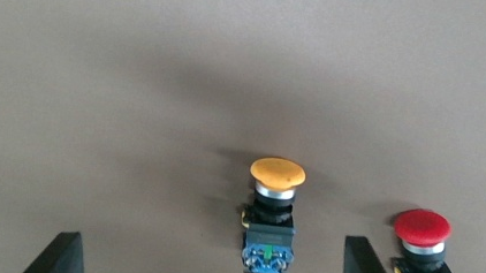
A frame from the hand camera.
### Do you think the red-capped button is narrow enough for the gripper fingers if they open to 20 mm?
No.

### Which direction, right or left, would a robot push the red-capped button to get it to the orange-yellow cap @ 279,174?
Left.

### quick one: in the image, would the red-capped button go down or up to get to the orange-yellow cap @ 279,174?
Up.

